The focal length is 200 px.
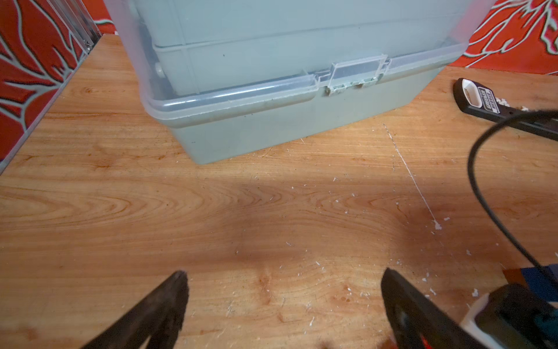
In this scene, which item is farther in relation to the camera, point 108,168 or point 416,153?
point 416,153

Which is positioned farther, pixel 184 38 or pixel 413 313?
pixel 184 38

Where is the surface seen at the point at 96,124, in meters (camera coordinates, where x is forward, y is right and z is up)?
(0.292, -0.278, 0.062)

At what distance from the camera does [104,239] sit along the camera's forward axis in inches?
8.61

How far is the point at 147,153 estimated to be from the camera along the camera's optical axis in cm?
27.6

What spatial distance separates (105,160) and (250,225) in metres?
0.215

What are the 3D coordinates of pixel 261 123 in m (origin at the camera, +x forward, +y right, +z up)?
(0.233, -0.023, 0.051)

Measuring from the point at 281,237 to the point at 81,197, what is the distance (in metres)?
0.248

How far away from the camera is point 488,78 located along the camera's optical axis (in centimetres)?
47.4

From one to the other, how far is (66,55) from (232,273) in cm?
51.7

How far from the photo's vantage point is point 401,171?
1.013 feet

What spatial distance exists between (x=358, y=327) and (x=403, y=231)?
0.126m

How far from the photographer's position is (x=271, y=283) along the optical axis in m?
0.216

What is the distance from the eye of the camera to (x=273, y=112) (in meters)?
0.222

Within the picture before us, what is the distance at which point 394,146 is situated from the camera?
33.2 centimetres

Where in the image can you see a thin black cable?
(470, 162)

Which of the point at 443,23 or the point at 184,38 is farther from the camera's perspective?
the point at 443,23

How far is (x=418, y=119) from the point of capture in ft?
1.226
